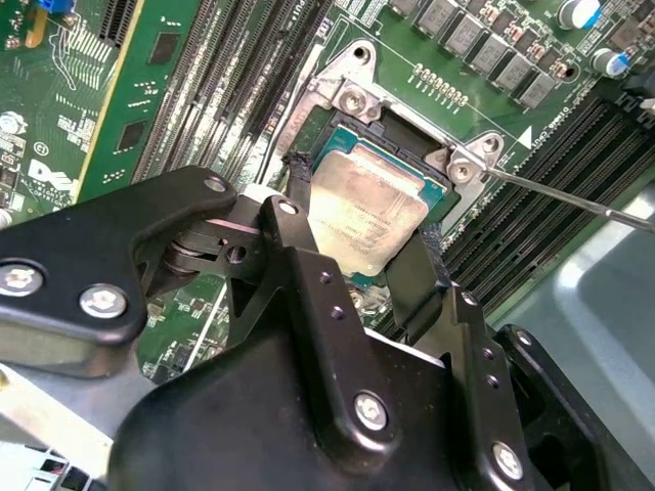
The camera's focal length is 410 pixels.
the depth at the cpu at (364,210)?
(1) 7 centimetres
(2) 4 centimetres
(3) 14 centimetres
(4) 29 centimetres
3
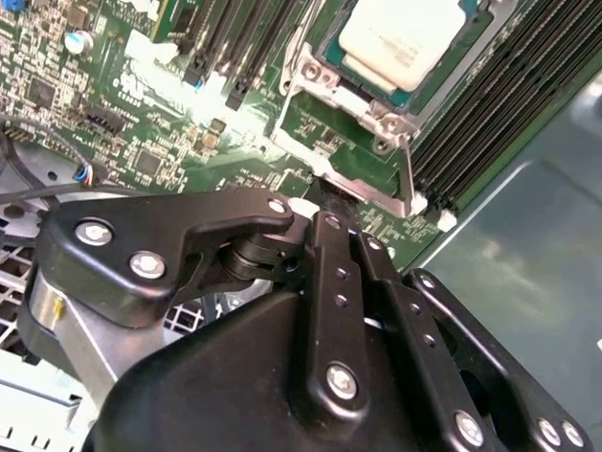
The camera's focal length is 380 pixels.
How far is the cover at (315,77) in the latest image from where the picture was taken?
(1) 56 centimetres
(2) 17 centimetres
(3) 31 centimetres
2
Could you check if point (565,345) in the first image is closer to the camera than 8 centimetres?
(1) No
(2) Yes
1
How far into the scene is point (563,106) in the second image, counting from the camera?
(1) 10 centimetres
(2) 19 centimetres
2
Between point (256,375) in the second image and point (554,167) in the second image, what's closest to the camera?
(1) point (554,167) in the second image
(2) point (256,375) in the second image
2
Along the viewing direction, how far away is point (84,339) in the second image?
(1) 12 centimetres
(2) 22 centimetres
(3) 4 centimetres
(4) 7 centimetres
4
